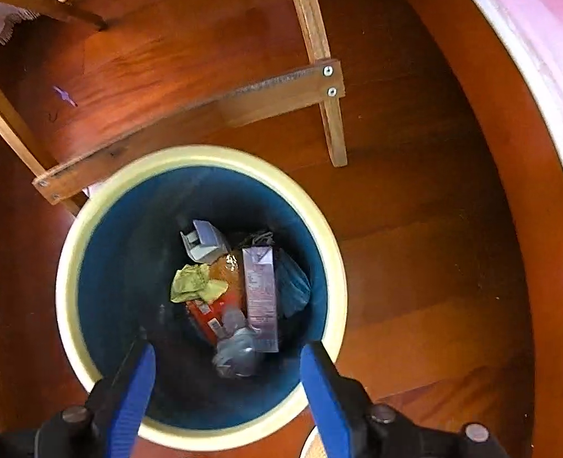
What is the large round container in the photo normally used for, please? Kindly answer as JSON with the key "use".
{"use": "holding trash"}
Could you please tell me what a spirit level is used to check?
A spirit level is used to check whether a surface is perfectly horizontal or vertical.
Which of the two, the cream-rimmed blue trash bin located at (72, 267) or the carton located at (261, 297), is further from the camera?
The carton.
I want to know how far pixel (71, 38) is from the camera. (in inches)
~23 inches.
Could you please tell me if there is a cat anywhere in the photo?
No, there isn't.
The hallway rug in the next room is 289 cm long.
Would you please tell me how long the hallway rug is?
The hallway rug is 289 cm long.
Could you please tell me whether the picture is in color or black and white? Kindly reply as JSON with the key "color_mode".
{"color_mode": "color"}
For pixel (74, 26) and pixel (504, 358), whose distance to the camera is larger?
Pixel (74, 26).
